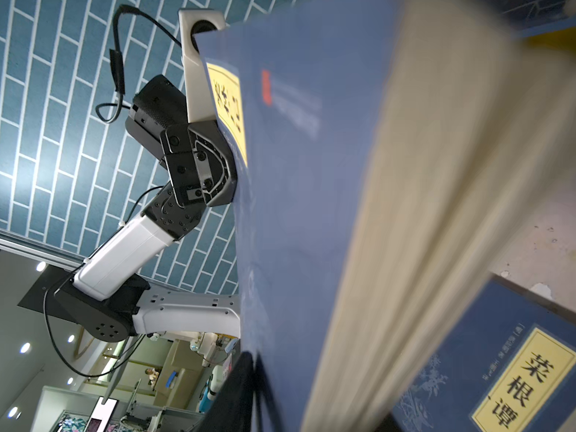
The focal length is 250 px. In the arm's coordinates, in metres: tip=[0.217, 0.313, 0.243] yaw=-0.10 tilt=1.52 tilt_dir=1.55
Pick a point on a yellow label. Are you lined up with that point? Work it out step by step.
Yellow label: at (543, 362)
Spot straight below the gripper: below the image
Gap right in the image ≈ 0.016 m
Gap up in the image ≈ 0.052 m
Image right, in the arm's axes = (cos(yaw), sin(yaw)) = (cos(-0.10), sin(-0.10)) = (0.995, -0.100)
Image up, in the arm's axes = (-sin(yaw), cos(yaw)) = (0.100, 0.995)
Move = gap right * image right + gap up * image up = 0.016 * (0.995, -0.100) + 0.052 * (0.100, 0.995) = (0.021, 0.050) m
Goal = tip + move = (0.217, 0.313) + (0.021, 0.050) = (0.238, 0.363) m
Distance to move = sqrt(0.021^2 + 0.050^2) = 0.054 m
Lined up (within 0.02 m)? 0.054 >= 0.02, so no
